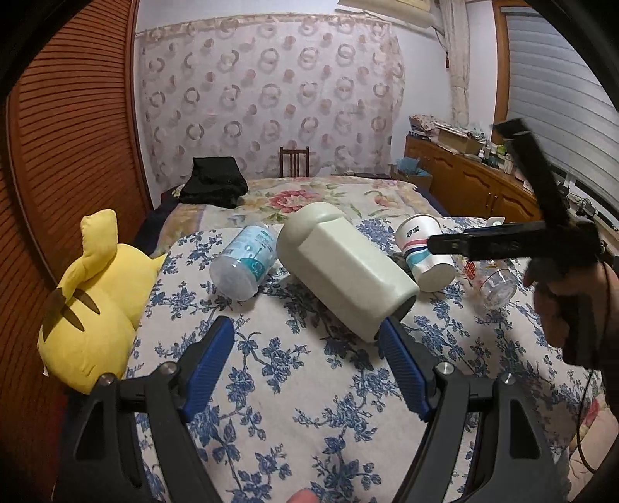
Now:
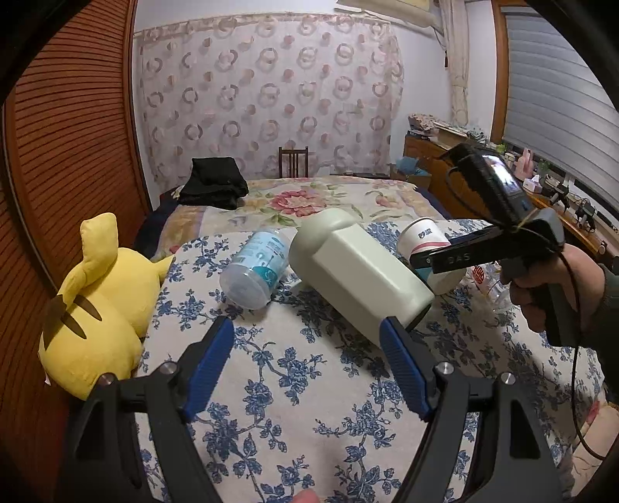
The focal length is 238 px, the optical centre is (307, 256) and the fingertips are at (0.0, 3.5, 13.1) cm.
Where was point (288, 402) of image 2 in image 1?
[270, 390]
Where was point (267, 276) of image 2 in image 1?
[254, 267]
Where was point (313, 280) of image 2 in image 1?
[299, 272]
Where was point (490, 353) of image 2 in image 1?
[481, 350]
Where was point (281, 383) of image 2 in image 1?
[264, 371]
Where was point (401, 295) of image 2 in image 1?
[384, 287]
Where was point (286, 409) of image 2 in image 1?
[267, 398]
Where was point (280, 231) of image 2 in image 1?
[272, 226]
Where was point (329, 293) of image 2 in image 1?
[315, 285]
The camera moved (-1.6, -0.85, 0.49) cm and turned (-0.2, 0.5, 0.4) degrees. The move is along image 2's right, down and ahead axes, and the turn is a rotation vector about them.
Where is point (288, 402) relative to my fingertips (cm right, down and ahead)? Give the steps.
In image 1: (270, 390)
Lens distortion: too large to triangulate
Depth by eye ≈ 16.7 cm
Right of the camera ≈ -1.5 cm
Down from the camera ≈ 11.8 cm
From the fingertips = (right, down, depth) − fingertips = (-1.5, 11.8, 16.7) − (0.0, 3.5, 13.1) = (-1.5, 8.3, 3.6) cm
Between the fingers? no
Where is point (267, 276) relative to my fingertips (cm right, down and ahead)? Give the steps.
In image 1: (254, 267)
Lens distortion: small
Without the rotation = (254, 267) rotated by (0.2, -0.5, -0.4) degrees = (252, 267)
Disparity in x = 252 − 267 = -15 px
Pixels from centre = 252 − 307 = -55 px
Depth = (focal length × move right − pixels from centre × move ahead) ÷ disparity = (238 × (-1.6) − (-55) × 0.49) ÷ (-15) = (-380.8 − (-26.95)) ÷ (-15) = -353.85 ÷ (-15) = 23.6 cm
Right of the camera = (x − centre x) × depth ÷ focal length = (267 − 307) × 23.6 ÷ 238 = -4.0 cm
Down from the camera = (y − centre y) × depth ÷ focal length = (276 − 256) × 23.6 ÷ 238 = 2.0 cm
From the fingertips = (right, down, depth) − fingertips = (-4.0, 2.0, 23.6) − (0.0, 3.5, 13.1) = (-4.0, -1.5, 10.5) cm
Between the fingers? no
